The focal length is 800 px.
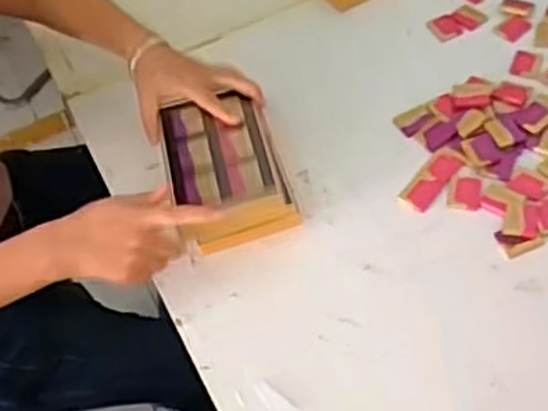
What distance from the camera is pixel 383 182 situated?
85.4 cm

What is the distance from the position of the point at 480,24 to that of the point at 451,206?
0.306 m

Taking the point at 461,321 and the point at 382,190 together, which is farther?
the point at 382,190

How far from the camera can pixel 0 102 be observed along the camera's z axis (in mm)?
2266

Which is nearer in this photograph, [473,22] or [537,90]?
[537,90]

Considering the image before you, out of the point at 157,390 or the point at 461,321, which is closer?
the point at 461,321

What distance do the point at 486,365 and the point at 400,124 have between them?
312 millimetres

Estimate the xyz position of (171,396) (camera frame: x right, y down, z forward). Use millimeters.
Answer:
(-141, 266, 1163)

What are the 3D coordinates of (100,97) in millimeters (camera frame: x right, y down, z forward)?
(-208, -131, 995)

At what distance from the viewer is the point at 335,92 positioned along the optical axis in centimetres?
96.1

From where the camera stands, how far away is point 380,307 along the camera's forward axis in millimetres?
765

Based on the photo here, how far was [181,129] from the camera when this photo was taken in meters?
0.857

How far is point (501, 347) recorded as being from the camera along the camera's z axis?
0.715 meters

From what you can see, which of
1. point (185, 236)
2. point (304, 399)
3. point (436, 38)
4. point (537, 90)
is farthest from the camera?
point (436, 38)

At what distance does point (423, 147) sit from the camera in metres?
0.874

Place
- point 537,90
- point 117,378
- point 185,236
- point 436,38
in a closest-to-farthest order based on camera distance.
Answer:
point 185,236
point 537,90
point 436,38
point 117,378

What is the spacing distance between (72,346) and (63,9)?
16.23 inches

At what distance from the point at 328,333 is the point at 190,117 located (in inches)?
10.86

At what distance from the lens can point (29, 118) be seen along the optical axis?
2222mm

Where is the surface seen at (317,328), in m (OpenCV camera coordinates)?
(0.041, 0.116, 0.767)

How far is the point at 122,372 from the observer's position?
110.1 centimetres

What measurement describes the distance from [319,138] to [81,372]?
0.428 meters

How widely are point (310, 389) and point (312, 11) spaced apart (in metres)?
0.533
